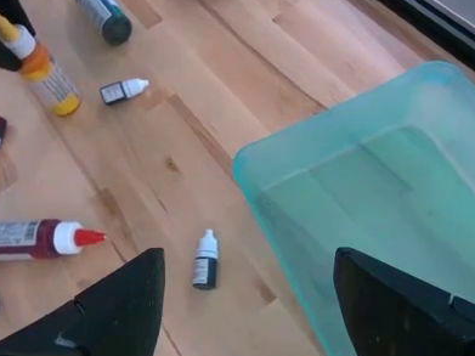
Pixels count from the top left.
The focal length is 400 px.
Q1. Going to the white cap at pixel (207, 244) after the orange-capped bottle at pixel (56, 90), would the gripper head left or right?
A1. right

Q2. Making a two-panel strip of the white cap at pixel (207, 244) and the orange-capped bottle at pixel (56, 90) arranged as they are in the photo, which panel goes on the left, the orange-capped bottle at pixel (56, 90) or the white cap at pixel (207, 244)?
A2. the orange-capped bottle

